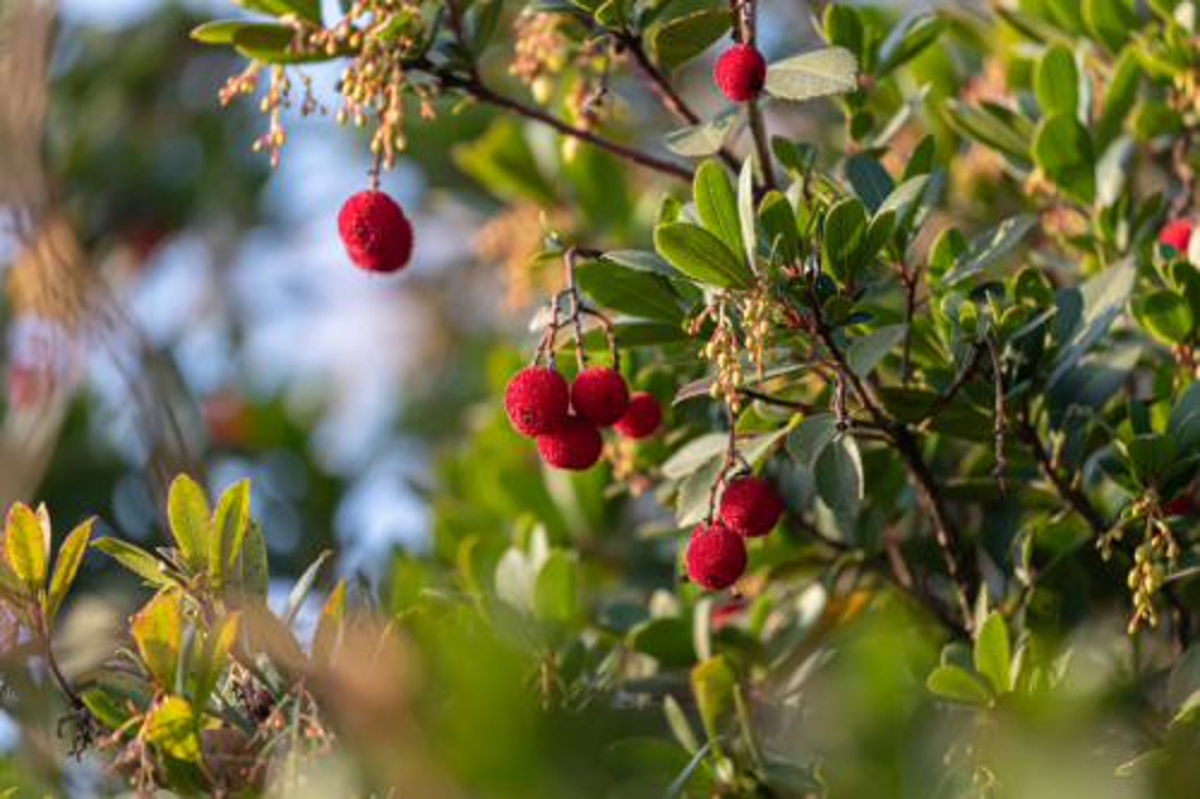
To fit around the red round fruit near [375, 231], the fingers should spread 1.9 cm.
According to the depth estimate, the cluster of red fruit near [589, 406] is 39.5 cm from the camera.
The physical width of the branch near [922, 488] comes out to 0.6 cm.
